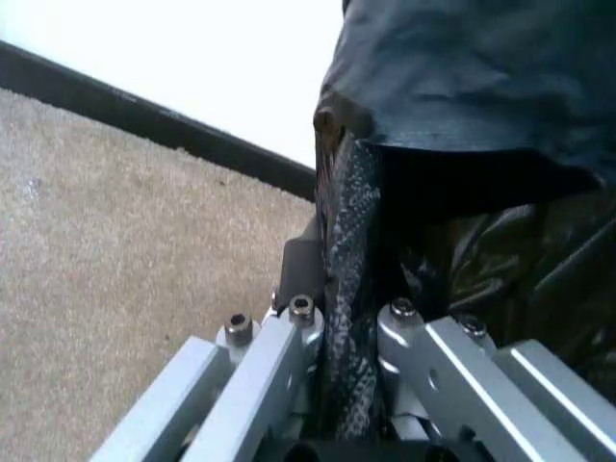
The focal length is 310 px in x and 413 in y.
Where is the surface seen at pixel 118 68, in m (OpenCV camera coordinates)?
(-0.267, -0.177, 0.436)

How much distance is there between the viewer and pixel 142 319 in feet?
1.212

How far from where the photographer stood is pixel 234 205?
50.7cm

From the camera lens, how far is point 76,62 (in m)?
0.428

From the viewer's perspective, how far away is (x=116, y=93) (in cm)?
45.2

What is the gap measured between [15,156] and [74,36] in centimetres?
14.0

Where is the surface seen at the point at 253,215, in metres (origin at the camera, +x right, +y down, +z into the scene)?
(-0.088, -0.025, 0.516)

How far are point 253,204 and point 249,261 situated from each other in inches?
3.45

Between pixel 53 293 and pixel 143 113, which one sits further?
pixel 143 113

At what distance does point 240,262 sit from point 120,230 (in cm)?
16.1

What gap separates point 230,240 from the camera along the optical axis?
1.556 feet

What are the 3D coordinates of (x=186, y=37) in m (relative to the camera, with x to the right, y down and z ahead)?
(-0.163, -0.200, 0.415)

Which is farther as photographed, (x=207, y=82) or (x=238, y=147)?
(x=238, y=147)

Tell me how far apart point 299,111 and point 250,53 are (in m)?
0.097

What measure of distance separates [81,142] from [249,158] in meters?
0.243

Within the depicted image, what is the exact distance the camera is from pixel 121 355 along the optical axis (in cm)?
34.2

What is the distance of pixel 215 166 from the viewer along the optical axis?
0.526 metres

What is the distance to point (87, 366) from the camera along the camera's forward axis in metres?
0.324

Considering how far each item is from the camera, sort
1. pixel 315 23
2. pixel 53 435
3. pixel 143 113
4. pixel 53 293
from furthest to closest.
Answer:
pixel 143 113 → pixel 315 23 → pixel 53 293 → pixel 53 435

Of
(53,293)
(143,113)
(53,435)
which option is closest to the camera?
(53,435)

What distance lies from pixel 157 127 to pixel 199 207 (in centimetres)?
11.8

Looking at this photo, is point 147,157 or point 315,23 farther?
point 147,157

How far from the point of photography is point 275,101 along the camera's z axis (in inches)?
18.67
